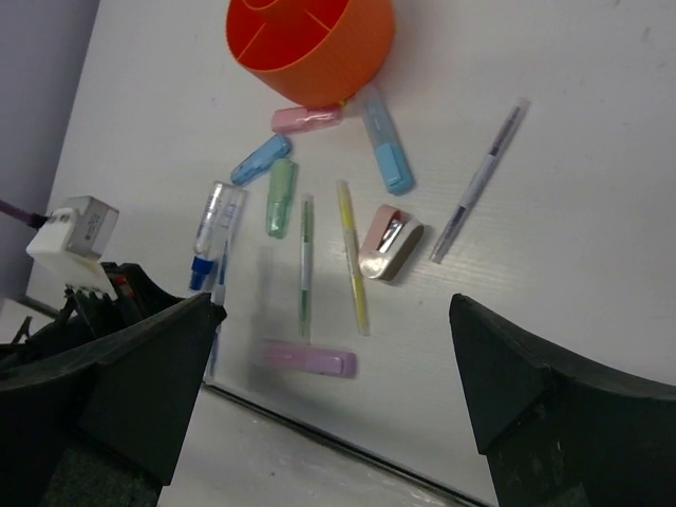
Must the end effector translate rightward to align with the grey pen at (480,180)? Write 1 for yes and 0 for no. 1
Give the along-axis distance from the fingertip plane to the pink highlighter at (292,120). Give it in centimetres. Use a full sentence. Looking down the gripper's axis, the fingertips are behind the pink highlighter at (292,120) by 31.3 cm.
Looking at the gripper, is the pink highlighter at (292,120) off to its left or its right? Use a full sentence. Horizontally, the pink highlighter at (292,120) is offset from the gripper to the left.
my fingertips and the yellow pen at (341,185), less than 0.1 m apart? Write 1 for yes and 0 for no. 0
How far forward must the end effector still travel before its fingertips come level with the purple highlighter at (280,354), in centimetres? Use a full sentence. Depth-wise, along the approach, the purple highlighter at (280,354) lies in front of the fingers by 10.7 cm.
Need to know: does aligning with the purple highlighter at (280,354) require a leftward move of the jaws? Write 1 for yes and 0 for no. 1
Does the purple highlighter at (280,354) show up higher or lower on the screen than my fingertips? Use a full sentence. In the picture, the purple highlighter at (280,354) appears lower than the fingertips.
